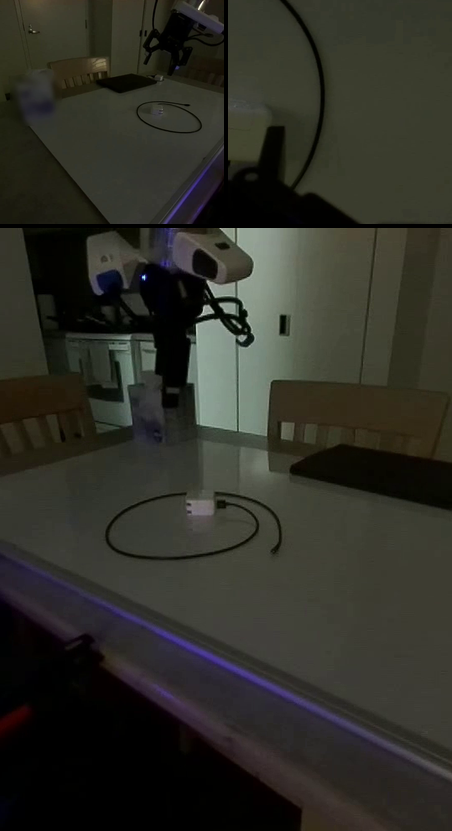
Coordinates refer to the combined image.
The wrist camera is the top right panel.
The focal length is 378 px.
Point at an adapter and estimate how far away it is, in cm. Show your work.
Location: (239, 132)
Endpoints: (235, 161), (243, 101)
Size in pixels = √((243 − 235)² + (161 − 101)²) = 61 px
Real size ≈ 4.7 cm
Distance from the camera = focal length × real size ÷ size in pixels = 378 × 4.7 ÷ 61 = 29.1 cm
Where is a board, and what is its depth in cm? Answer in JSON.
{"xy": [413, 42], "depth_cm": 36.6}
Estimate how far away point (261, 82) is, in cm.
31.9
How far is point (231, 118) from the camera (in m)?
0.288
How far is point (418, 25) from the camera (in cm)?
36.4
